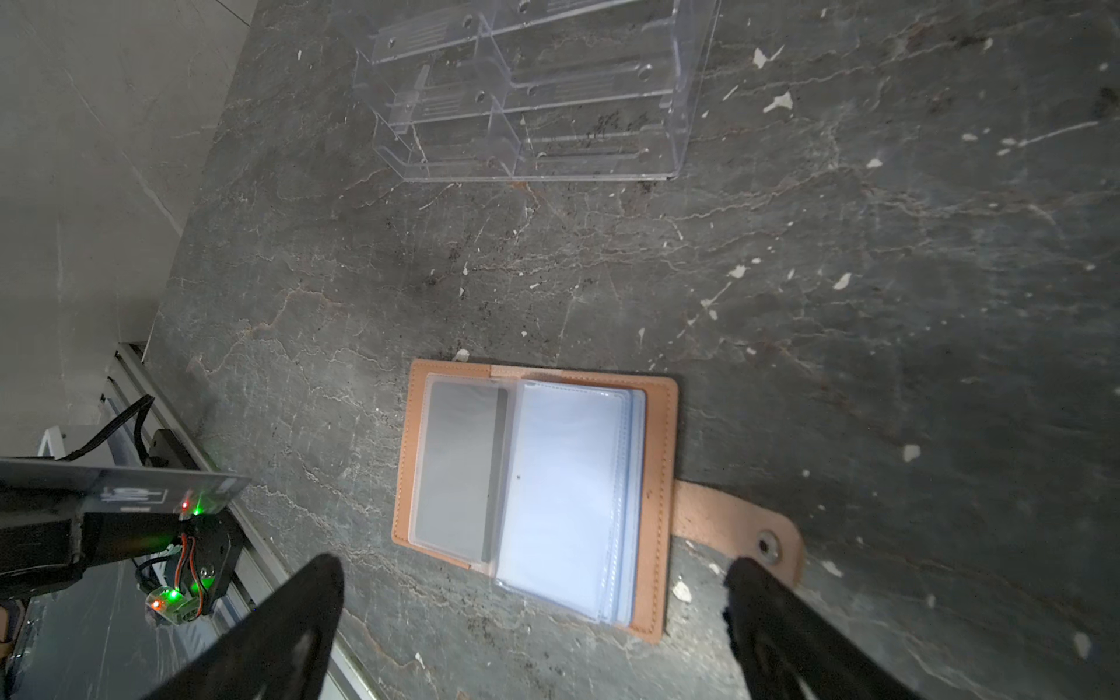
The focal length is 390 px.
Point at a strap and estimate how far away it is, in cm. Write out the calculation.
Pixel: (717, 518)
Edge pixels: (674, 500), (803, 558)
Size in pixels = sqrt((803 - 674)**2 + (558 - 500)**2) = 141 px
True size ~ 5.3 cm
Depth = focal length * true size / size in pixels = 390 * 5.3 / 141 = 14.7 cm
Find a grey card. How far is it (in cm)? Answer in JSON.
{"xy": [461, 460], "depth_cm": 22.0}
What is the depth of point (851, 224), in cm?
15.5
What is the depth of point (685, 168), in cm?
19.0
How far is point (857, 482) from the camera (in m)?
0.144
